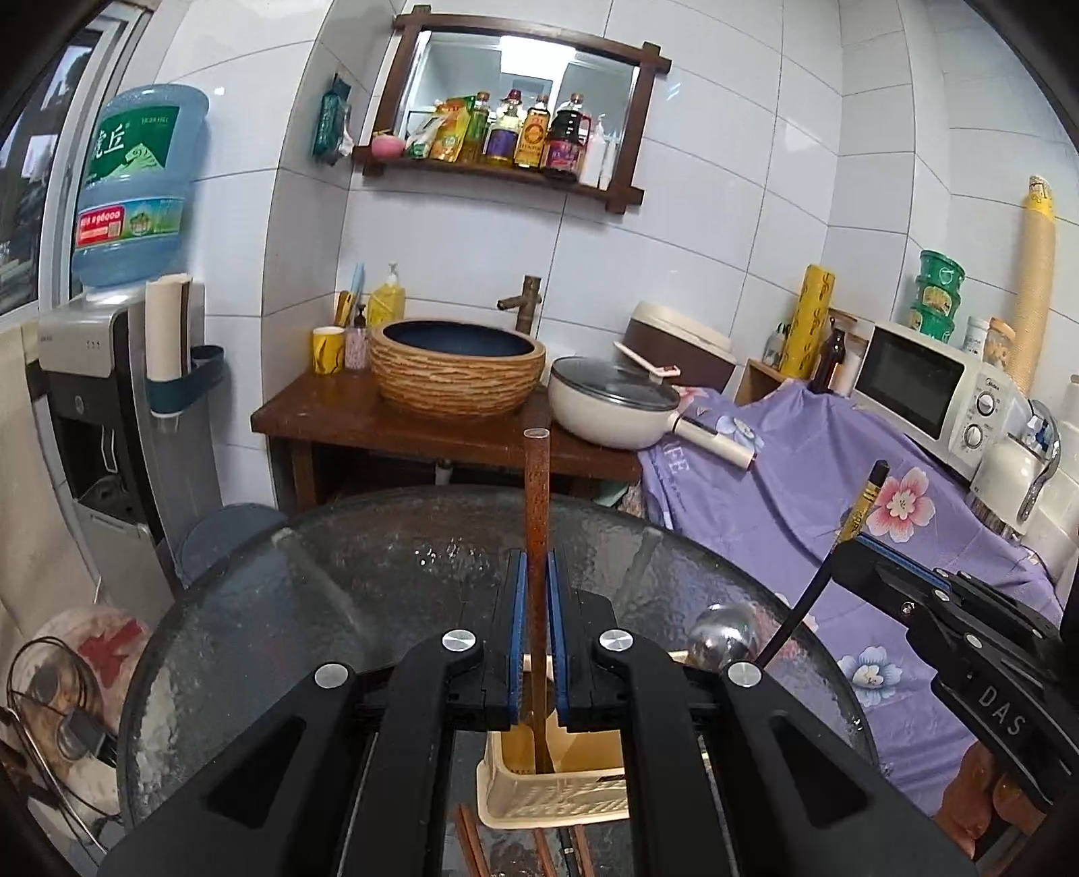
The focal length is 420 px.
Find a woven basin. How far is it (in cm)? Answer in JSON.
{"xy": [459, 365], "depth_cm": 71.0}
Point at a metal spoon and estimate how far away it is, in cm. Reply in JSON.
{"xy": [722, 638], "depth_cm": 20.4}
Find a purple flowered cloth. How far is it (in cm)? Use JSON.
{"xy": [843, 486], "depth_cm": 73.5}
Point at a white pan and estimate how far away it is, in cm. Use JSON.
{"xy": [614, 405], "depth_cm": 75.5}
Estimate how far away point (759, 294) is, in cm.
111.4
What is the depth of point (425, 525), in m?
0.522
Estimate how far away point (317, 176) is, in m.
0.673
